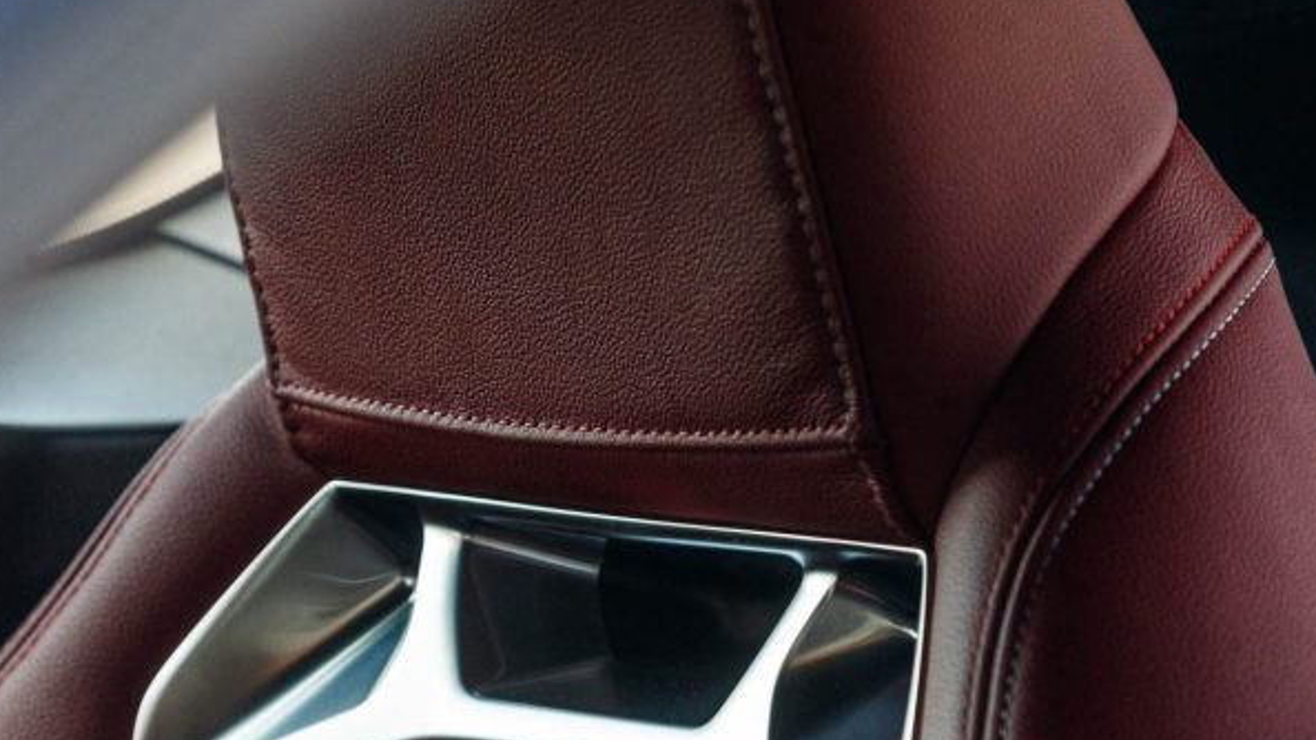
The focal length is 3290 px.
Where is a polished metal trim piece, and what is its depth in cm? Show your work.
Pixel: (552, 665)
Endpoints: (178, 652), (913, 687)
Size in the image = √((913 - 178)² + (687 - 652)²) = 736 px
Physical size ≈ 21.0 cm
Depth = focal length · physical size / size in the image = 3290 · 21.0 / 736 = 93.9 cm
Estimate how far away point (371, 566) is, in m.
0.972
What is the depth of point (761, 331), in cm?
80.8
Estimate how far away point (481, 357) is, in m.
0.859
